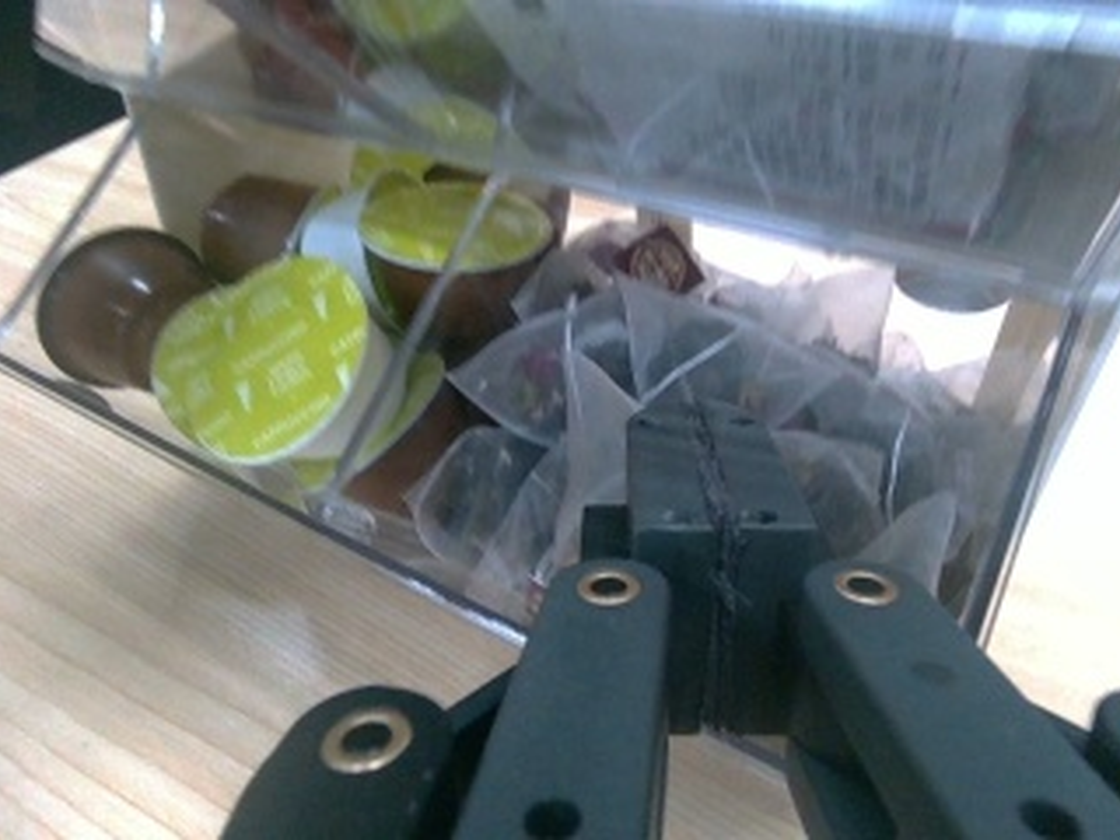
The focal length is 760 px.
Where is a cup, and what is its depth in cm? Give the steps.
Position in the image: (127, 274)
Edge pixels: (71, 372), (163, 232)
Size in pixels = √((163 − 71)² + (372 − 232)²) = 168 px
Physical size ≈ 4.9 cm
Distance = focal length × physical size / size in pixels = 760 × 4.9 / 168 = 22.2 cm
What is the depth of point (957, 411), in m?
0.172
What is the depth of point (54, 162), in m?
0.480
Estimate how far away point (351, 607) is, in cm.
23.6
